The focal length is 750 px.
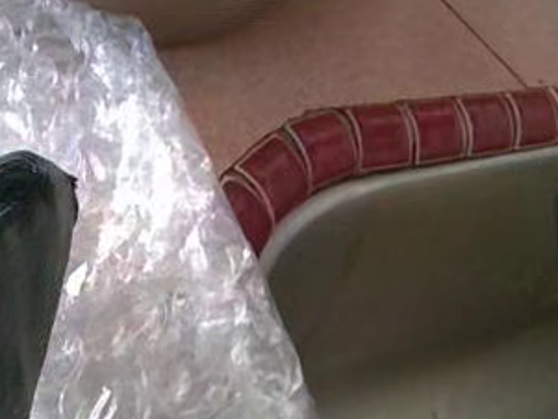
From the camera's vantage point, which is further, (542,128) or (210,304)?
(542,128)

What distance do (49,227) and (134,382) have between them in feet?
0.101

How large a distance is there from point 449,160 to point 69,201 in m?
0.147

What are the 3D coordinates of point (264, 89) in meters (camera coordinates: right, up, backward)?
(-0.004, 0.034, -0.210)

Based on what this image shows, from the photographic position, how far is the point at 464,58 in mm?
248

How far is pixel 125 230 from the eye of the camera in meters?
0.127

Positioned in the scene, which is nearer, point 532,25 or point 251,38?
point 251,38

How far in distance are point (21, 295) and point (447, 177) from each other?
16.3 centimetres

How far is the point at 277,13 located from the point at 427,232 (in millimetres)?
86

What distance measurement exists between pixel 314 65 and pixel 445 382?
15.9 cm

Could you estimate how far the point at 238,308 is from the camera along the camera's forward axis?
0.118m

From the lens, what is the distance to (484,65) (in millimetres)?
248

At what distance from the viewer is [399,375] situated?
0.995 feet

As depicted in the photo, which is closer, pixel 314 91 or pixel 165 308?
pixel 165 308

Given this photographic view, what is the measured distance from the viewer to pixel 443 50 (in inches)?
9.76

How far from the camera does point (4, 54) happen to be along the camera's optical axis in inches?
5.87

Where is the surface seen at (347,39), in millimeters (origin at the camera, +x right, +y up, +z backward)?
(22, 56, -239)

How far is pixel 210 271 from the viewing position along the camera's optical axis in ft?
0.403

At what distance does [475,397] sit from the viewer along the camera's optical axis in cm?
32.3

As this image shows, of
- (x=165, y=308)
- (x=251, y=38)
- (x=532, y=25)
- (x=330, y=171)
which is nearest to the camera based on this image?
(x=165, y=308)

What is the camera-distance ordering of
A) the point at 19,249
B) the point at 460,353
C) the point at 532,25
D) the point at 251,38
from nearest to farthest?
1. the point at 19,249
2. the point at 251,38
3. the point at 532,25
4. the point at 460,353

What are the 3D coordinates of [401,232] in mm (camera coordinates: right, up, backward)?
(37, -7, -228)

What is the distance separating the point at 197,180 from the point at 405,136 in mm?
92
